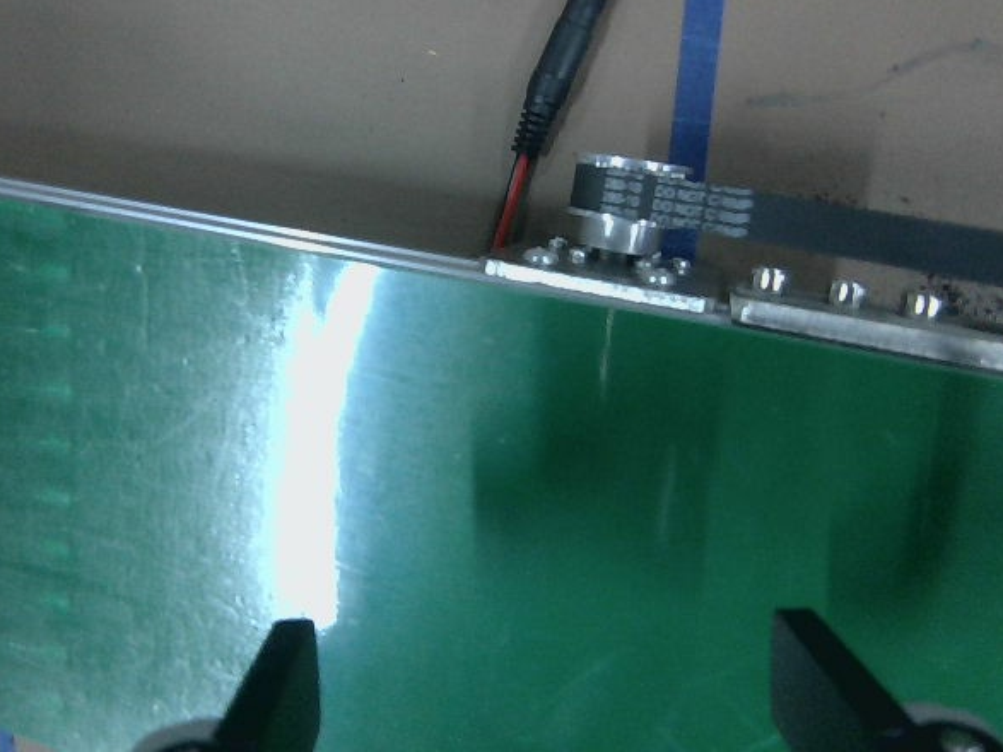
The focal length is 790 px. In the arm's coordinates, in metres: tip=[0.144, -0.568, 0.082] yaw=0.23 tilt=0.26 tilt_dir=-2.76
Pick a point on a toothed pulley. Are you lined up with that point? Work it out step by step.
Toothed pulley: at (619, 235)
Where the gripper would land: (553, 601)
Offset right in the image ≈ 0.011 m
Offset up in the image ≈ 0.079 m
Image right, in the arm's axes = (cos(yaw), sin(yaw)) = (cos(0.23), sin(0.23)) = (0.974, 0.228)
Image up, in the arm's axes = (-sin(yaw), cos(yaw)) = (-0.228, 0.974)
Move = offset right * image right + offset up * image up = 0.011 * (0.974, 0.228) + 0.079 * (-0.228, 0.974) = (-0.007, 0.079) m
Goal = tip + move = (0.144, -0.568) + (-0.007, 0.079) = (0.137, -0.489) m
Distance to move = sqrt((-0.007)^2 + 0.079^2) = 0.079 m
Lined up (within 0.02 m)? 0.079 >= 0.02, so no
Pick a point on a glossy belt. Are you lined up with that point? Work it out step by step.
Glossy belt: at (614, 496)
Where the gripper would land: (553, 601)
Offset right in the image ≈ 0.013 m
Offset up in the image ≈ 0.026 m
Image right, in the arm's axes = (cos(yaw), sin(yaw)) = (cos(0.23), sin(0.23)) = (0.974, 0.228)
Image up, in the arm's axes = (-sin(yaw), cos(yaw)) = (-0.228, 0.974)
Move = offset right * image right + offset up * image up = 0.013 * (0.974, 0.228) + 0.026 * (-0.228, 0.974) = (0.007, 0.028) m
Goal = tip + move = (0.144, -0.568) + (0.007, 0.028) = (0.151, -0.540) m
Distance to move = sqrt(0.007^2 + 0.028^2) = 0.029 m
Lined up (within 0.02 m)? 0.029 >= 0.02, so no
